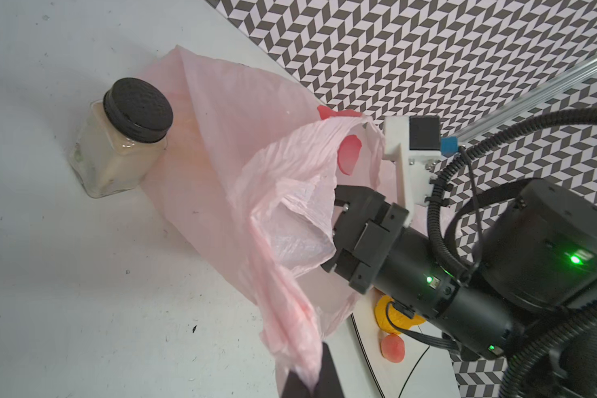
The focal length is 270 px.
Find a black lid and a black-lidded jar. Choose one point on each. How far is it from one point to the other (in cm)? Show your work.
Black lid: pixel (138, 111), depth: about 19.1 cm
Black-lidded jar: pixel (122, 140), depth: about 19.4 cm
Offset in the image plane: about 2.3 cm
Depth offset = 19.4 - 19.1 = 0.3 cm
Total distance = sqrt(offset in the image plane^2 + depth offset^2) = sqrt(2.3^2 + 0.3^2) = 2.3 cm
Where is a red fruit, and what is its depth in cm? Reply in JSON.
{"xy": [392, 344], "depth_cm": 46.7}
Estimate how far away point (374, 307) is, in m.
0.512
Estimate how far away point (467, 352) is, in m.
0.218
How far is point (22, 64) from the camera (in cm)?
24.3
